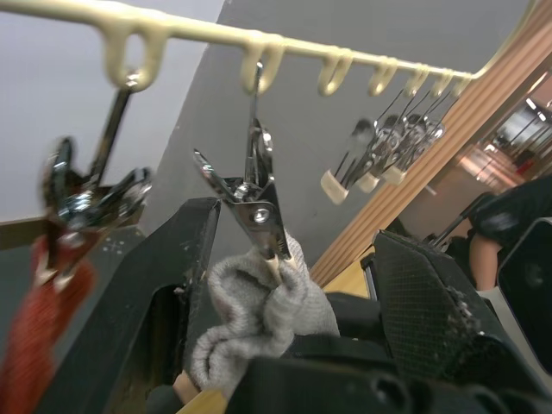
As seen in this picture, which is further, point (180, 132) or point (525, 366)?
point (180, 132)

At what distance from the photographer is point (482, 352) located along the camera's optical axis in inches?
2.46

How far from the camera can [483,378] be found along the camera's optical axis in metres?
0.064

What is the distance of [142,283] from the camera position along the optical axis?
64 mm

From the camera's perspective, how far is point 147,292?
0.204 ft

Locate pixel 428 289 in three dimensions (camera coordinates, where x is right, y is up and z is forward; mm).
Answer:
(35, -19, 76)

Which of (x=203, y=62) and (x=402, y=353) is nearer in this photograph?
(x=402, y=353)

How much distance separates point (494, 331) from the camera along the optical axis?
63 millimetres

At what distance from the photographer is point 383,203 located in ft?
1.648

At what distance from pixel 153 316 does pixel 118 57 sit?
0.221ft

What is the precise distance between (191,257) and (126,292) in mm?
14

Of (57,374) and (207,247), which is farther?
(207,247)

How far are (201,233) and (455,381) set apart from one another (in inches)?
2.42

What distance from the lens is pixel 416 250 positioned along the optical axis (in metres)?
0.087

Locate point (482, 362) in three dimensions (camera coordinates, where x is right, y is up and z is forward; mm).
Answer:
(39, -29, 63)

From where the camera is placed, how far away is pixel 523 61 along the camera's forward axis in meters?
0.375

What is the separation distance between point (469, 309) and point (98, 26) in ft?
0.347

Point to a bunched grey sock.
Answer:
[259, 314]

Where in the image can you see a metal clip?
(259,207)
